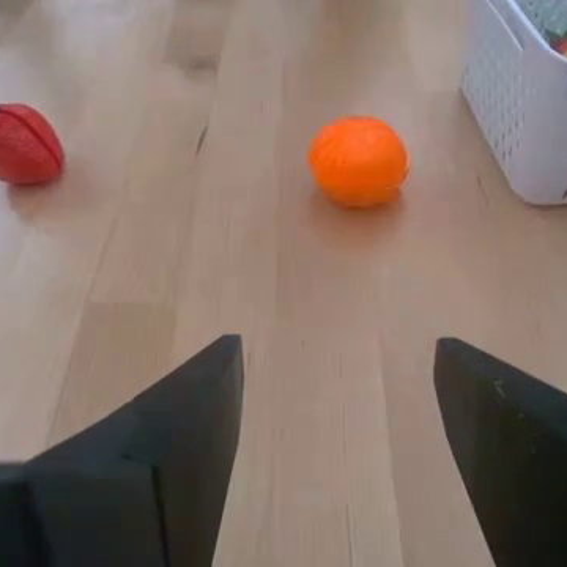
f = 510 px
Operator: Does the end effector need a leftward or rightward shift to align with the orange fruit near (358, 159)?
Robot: Right.
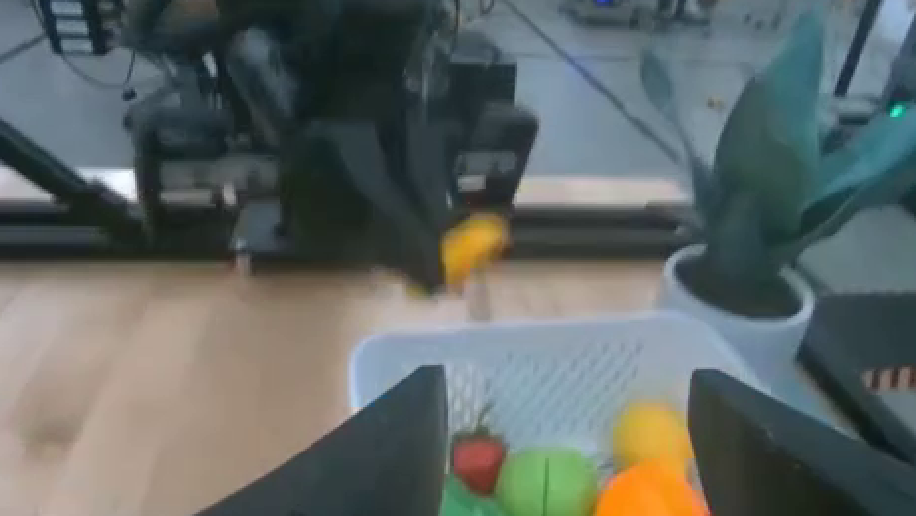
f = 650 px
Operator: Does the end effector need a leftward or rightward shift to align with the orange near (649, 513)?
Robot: Right.
